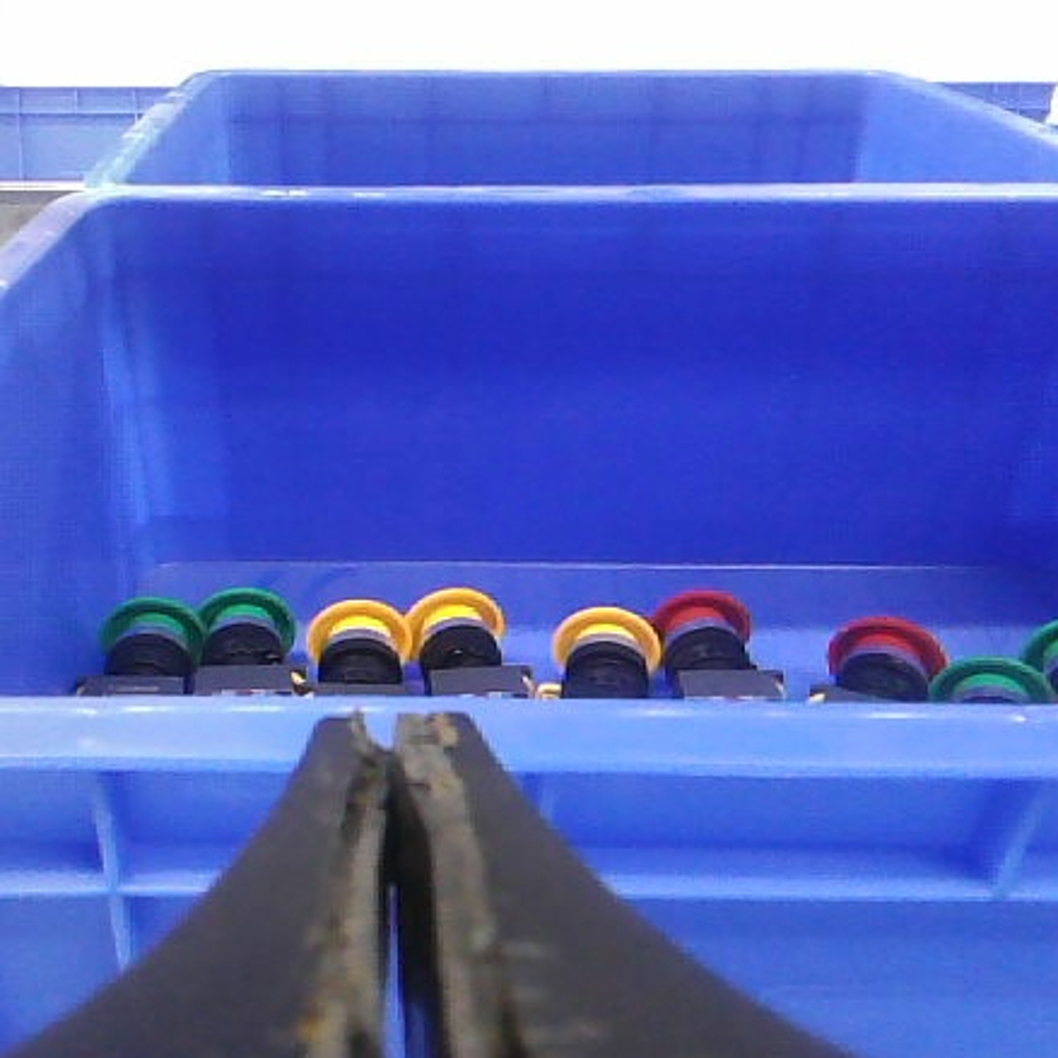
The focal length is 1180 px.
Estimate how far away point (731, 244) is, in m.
0.442
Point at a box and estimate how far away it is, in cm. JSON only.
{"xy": [285, 131], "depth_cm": 75.0}
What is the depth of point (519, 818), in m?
0.097
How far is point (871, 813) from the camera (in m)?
0.183
